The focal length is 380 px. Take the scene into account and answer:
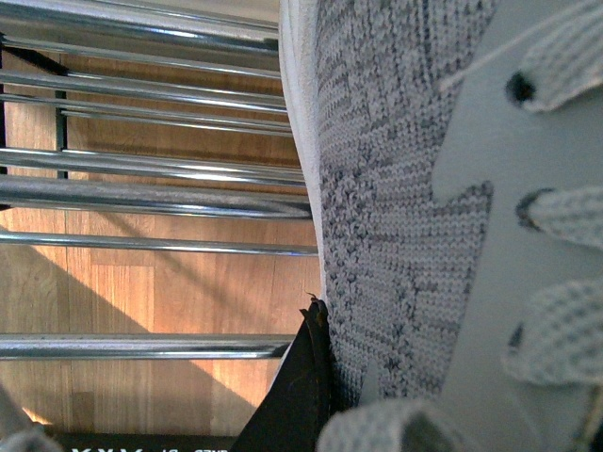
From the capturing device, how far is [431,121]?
6.1 cm

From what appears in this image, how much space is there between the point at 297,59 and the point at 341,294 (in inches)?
2.41

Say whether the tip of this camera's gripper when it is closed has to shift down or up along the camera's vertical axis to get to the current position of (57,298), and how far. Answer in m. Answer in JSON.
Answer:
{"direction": "down", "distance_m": 0.095}

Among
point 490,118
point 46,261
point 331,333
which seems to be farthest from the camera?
point 46,261

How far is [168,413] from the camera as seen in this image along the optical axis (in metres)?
0.720

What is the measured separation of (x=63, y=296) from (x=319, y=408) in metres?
0.713

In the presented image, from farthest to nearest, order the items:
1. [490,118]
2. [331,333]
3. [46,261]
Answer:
[46,261] → [331,333] → [490,118]

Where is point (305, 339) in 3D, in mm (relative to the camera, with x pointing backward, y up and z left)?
(-76, -22, -1)

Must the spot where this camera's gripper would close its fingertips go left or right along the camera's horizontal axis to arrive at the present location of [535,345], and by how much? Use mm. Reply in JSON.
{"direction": "right", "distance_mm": 24}

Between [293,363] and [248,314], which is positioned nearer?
[293,363]

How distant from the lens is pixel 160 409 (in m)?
0.715

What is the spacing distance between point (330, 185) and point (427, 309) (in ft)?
0.107

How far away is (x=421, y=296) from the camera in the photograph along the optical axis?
0.064 metres

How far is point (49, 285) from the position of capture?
0.633m

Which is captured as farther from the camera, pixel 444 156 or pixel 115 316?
pixel 115 316

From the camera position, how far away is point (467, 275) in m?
0.059

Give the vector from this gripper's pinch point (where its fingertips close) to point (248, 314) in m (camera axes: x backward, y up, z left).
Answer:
(-0.600, -0.133, 0.108)

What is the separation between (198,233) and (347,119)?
23.63 inches

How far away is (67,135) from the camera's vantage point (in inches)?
22.11

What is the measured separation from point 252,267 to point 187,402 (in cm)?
29.9

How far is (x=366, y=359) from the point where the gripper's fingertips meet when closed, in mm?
31

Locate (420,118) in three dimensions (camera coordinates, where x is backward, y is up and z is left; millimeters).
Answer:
(-63, 19, -20)

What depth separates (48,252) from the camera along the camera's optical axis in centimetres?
62.4

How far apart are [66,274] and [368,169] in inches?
27.73

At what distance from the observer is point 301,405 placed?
0.064 meters

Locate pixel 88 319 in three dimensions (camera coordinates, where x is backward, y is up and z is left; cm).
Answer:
(-65.3, -15.5, 37.3)

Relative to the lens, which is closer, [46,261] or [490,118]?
[490,118]
